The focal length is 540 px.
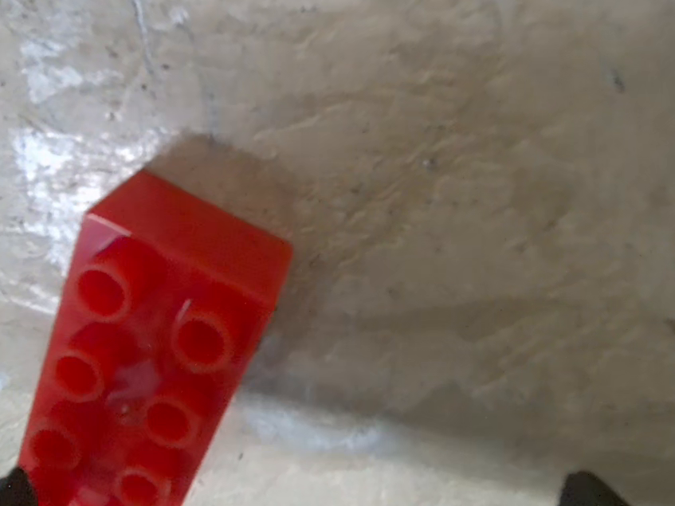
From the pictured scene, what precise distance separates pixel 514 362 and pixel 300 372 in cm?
4.0

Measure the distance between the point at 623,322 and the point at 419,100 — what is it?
5.1 centimetres

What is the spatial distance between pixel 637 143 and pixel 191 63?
7.1cm

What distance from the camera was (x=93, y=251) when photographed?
0.266 ft

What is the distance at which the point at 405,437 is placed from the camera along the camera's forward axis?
114 millimetres

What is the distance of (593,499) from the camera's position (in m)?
0.09

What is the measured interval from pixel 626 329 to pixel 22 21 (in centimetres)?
11.5

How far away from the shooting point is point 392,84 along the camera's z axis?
8.5cm

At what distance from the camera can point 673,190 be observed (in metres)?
0.09

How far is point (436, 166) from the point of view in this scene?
9.0 cm

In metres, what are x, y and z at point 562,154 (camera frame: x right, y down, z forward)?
(0.035, -0.015, 0.087)

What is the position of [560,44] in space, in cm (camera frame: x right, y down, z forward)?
(3.3, -2.9, 8.1)

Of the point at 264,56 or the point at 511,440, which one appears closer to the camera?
the point at 264,56

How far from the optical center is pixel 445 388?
0.354 ft

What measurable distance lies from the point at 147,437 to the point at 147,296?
27 mm

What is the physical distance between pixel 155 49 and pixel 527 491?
10.6 cm

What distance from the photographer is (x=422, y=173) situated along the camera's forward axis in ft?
0.30

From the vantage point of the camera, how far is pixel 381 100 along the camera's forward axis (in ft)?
0.28

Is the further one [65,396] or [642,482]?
[642,482]

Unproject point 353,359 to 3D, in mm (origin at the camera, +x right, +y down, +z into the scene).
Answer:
(3, 19, 107)

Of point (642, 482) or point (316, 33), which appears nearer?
point (316, 33)
